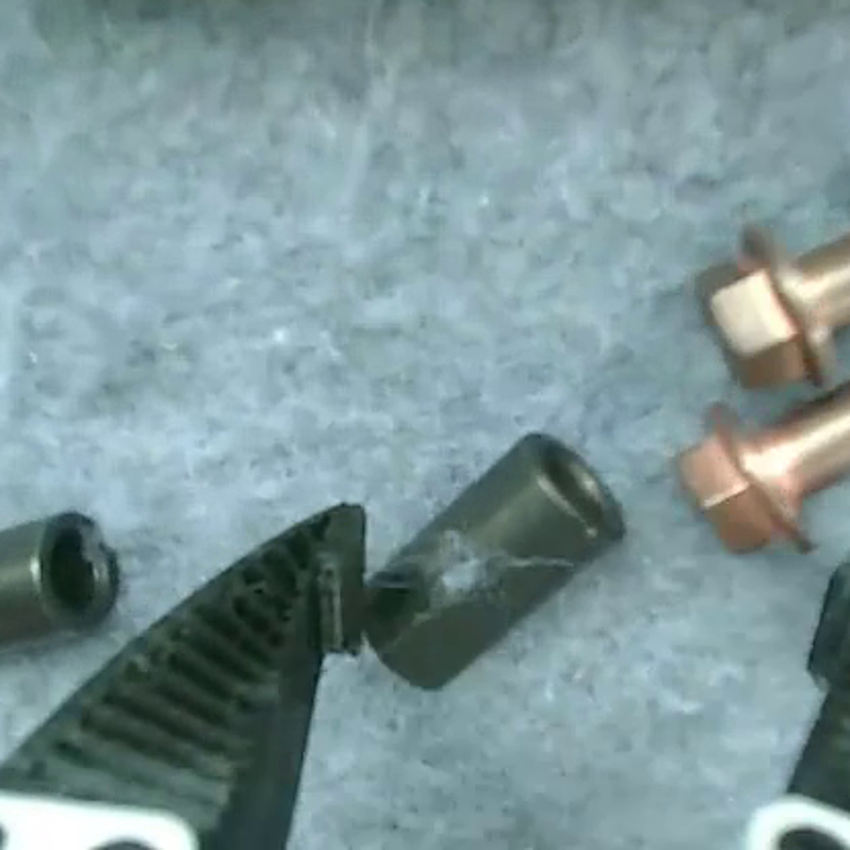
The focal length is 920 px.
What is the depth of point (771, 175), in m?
0.11
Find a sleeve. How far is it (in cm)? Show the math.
Location: (496, 562)
Endpoints: (381, 660), (591, 470)
Apparent size = √((591 − 381)² + (660 − 470)²) = 283 px
Real size ≈ 3.7 cm
Distance = focal length × real size / apparent size = 920 × 3.7 / 283 = 12.0 cm
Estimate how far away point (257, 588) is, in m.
0.11
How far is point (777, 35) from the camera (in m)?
0.10
